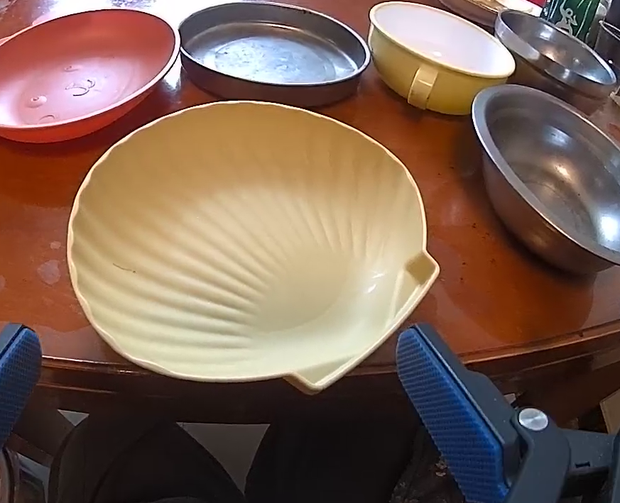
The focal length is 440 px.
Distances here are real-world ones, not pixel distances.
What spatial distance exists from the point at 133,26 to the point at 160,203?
0.169 metres

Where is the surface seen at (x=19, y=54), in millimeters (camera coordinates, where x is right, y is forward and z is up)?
(-195, 227, 134)

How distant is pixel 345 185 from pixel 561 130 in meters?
0.182

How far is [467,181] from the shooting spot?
251 mm

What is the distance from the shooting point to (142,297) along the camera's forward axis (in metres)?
0.157

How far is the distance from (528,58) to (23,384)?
34.5 centimetres

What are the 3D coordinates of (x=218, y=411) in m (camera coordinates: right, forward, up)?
(-0.036, 0.175, -0.069)

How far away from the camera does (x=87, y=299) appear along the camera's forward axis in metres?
0.132

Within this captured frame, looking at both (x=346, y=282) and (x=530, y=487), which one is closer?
(x=530, y=487)

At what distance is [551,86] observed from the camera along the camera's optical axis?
275mm

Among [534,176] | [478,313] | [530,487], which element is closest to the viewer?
[530,487]

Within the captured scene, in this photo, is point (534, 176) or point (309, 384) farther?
point (534, 176)

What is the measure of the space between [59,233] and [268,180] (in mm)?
103

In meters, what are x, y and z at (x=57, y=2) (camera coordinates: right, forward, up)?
(-0.241, 0.325, 0.246)

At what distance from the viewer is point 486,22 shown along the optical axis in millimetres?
433

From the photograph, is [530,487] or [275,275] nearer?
[530,487]

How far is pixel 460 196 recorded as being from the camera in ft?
0.793

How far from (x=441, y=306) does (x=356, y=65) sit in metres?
0.193

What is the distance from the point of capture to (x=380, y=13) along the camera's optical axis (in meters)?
0.288

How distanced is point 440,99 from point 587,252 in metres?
0.142

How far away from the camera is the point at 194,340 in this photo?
0.499ft

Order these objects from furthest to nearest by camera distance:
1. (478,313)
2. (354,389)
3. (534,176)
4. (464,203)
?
1. (534,176)
2. (464,203)
3. (478,313)
4. (354,389)

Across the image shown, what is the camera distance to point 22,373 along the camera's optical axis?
0.289 feet
